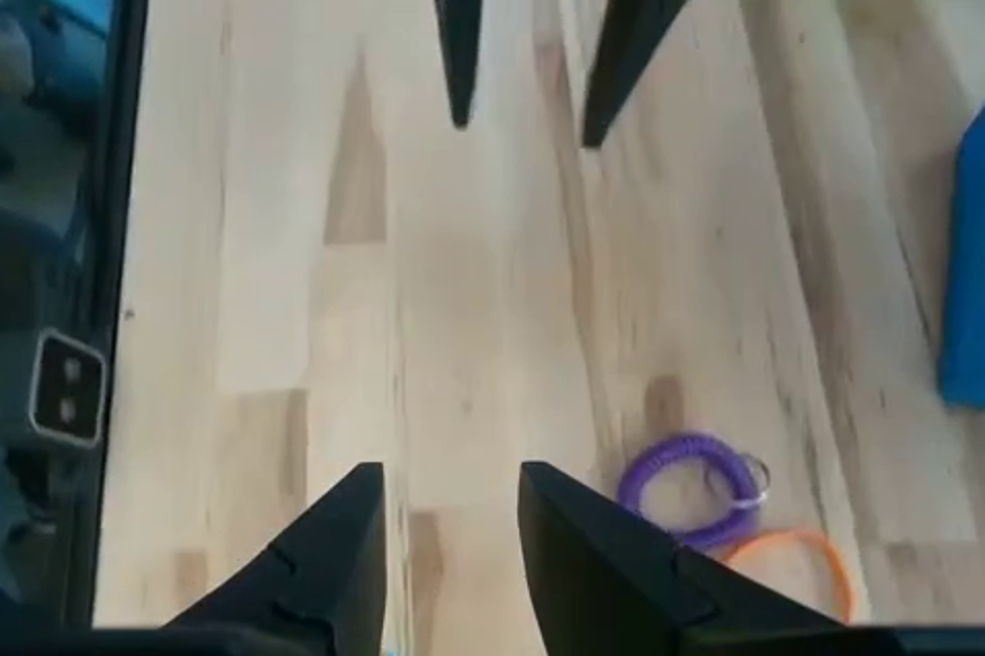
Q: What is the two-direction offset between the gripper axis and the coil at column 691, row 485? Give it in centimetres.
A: 10.8 centimetres right, then 8.4 centimetres down.
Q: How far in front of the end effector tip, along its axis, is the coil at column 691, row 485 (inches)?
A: 5.6 inches.
